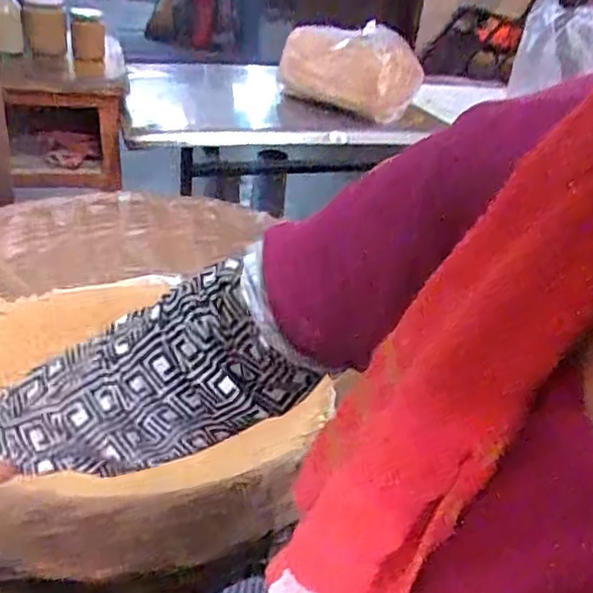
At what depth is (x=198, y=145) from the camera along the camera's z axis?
4.053 ft

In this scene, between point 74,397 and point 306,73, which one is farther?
point 306,73

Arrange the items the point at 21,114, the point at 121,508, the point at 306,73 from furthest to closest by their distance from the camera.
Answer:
the point at 306,73
the point at 21,114
the point at 121,508

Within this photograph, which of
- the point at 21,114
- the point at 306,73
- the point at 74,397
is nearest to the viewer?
the point at 74,397

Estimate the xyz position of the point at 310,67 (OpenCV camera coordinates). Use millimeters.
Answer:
(26, -446, 1235)

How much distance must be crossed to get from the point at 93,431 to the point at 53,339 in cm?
82.5

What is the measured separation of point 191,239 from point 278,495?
704 mm

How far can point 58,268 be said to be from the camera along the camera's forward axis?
1161mm

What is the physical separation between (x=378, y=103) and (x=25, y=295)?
0.790m

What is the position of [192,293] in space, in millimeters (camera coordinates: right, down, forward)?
(-71, -2, 434)

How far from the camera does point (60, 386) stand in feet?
1.439

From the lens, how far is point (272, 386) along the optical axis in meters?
0.442

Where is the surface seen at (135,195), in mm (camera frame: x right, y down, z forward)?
(-313, -197, 1236)

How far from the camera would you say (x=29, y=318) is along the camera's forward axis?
3.750 feet

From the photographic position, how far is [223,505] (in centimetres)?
66.8

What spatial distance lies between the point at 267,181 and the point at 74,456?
45.61 inches

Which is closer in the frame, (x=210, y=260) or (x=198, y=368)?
(x=198, y=368)

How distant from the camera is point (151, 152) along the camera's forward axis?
118.0 cm

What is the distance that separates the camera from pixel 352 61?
1.275 metres

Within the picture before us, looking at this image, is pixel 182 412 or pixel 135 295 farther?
pixel 135 295

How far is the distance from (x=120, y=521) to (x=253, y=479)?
139 mm

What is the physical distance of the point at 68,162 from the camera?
1.224 m

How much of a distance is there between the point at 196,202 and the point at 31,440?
898 mm
